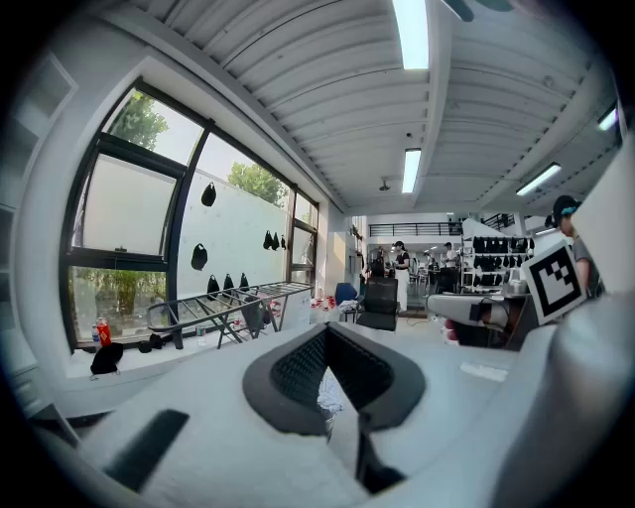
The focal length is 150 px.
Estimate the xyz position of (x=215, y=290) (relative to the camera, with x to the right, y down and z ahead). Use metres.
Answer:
(-1.106, 0.422, 1.336)

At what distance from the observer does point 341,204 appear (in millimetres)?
3954

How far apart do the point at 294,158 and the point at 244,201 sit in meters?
0.985

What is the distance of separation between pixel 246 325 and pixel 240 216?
124.7 centimetres

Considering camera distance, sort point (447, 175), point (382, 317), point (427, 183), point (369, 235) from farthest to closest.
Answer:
point (369, 235)
point (427, 183)
point (447, 175)
point (382, 317)

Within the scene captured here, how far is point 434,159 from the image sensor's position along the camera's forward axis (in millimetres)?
1853

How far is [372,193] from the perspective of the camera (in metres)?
3.418

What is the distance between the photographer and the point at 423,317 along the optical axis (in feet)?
9.148

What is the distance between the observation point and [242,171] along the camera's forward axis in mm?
1637

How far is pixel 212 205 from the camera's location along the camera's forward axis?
1.329m

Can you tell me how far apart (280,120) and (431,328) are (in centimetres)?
402.8

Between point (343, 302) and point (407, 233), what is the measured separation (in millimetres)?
3638

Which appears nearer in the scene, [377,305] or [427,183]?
[377,305]

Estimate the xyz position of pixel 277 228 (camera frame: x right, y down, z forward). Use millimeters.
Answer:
(-707, -332, 2284)

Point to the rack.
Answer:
[224,304]

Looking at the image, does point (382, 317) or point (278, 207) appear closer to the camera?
point (382, 317)

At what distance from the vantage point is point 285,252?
2.448 metres

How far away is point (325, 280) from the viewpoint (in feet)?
10.273
